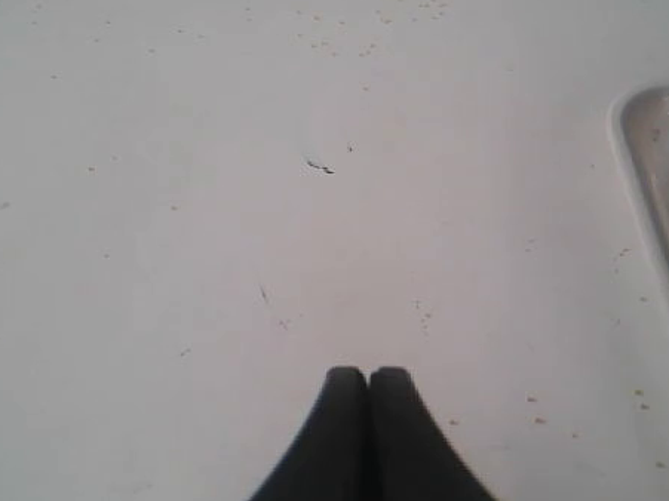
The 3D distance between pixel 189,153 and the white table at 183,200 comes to 3cm.
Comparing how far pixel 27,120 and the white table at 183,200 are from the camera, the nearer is the white table at 183,200.
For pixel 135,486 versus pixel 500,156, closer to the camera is pixel 135,486.
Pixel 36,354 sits 27cm from the camera.
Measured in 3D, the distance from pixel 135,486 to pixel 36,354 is 7cm.
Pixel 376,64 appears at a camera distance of 36cm.
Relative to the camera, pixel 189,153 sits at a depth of 33cm.
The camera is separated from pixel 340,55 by 37cm.
